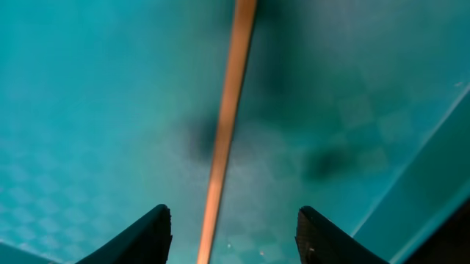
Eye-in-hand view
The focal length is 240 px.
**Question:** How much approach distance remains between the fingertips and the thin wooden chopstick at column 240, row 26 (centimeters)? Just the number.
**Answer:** 2.7

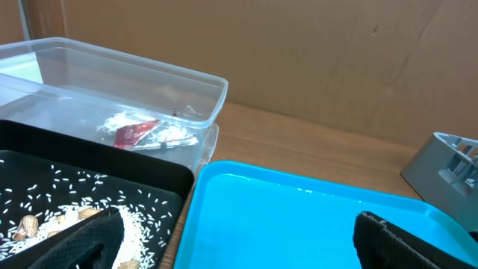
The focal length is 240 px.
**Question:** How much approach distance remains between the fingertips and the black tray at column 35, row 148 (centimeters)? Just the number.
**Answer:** 19.9

